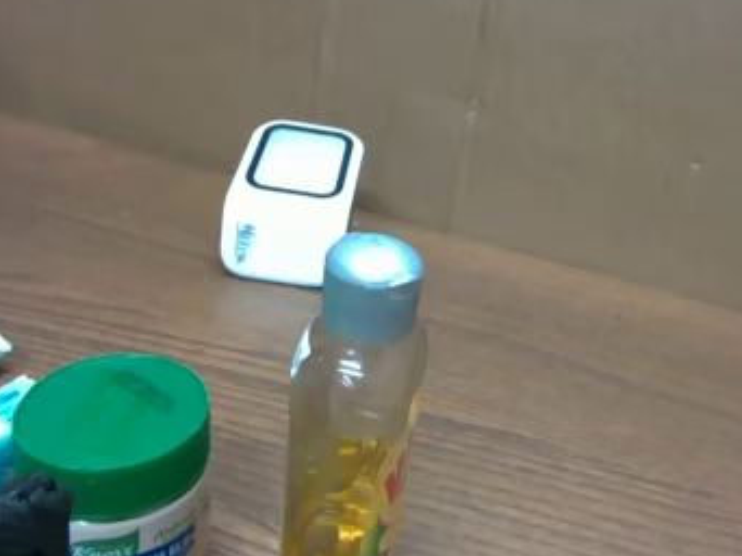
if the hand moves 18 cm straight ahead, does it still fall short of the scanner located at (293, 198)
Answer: yes
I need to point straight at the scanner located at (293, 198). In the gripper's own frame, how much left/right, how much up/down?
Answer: Go 0.109 m left and 0.105 m down.
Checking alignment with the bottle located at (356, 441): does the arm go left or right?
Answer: Confirmed: left.
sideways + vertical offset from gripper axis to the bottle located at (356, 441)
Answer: Shift 0.027 m left and 0.077 m down.
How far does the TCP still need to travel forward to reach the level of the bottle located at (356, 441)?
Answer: 0.108 m from the fingertips.
